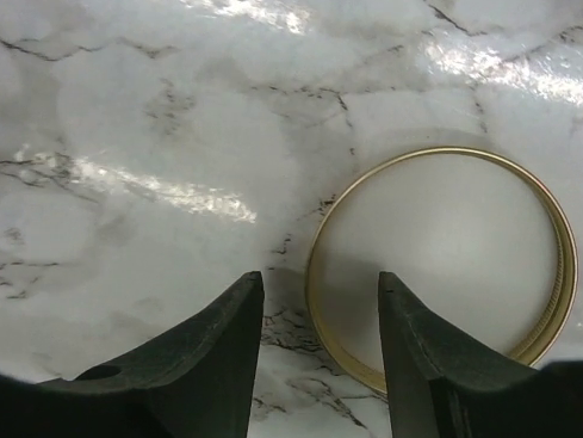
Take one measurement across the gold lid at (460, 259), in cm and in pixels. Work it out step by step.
Actual size ≈ 9.0 cm
Edges: (305, 290), (572, 238)
Apparent size = √((572 - 305)² + (290 - 238)²) = 272 px
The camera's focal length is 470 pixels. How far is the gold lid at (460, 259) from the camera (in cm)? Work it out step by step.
Depth = focal length × actual size / apparent size = 470 × 9.0 / 272 = 15.6 cm
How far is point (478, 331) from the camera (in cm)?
16.3
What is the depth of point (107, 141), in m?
0.149
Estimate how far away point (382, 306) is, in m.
0.139
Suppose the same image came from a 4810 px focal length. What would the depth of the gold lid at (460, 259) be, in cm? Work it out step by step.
Depth = focal length × actual size / apparent size = 4810 × 9.0 / 272 = 159.2 cm
